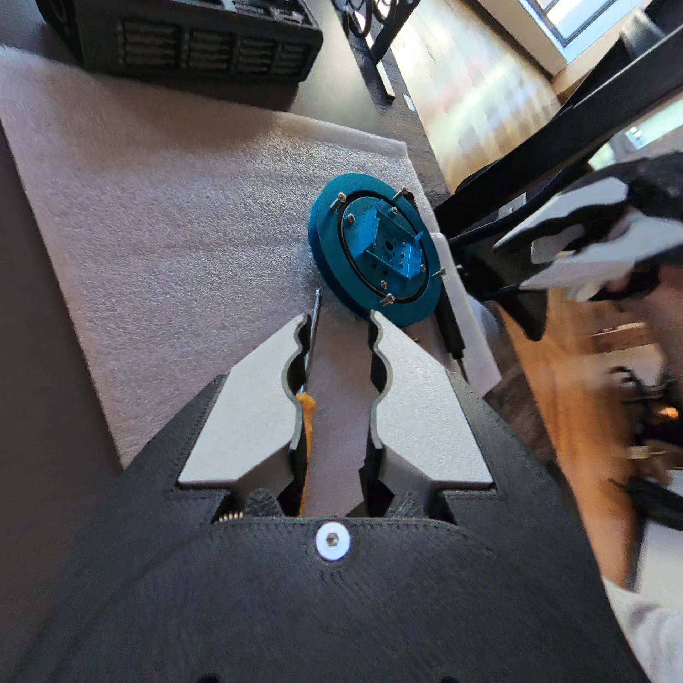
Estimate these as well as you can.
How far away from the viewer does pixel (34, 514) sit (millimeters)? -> 103
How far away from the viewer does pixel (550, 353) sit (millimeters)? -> 2192
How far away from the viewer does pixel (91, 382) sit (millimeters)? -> 121
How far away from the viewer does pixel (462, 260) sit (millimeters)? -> 991
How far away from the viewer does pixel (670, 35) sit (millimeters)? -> 379
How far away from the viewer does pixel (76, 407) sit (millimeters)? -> 117
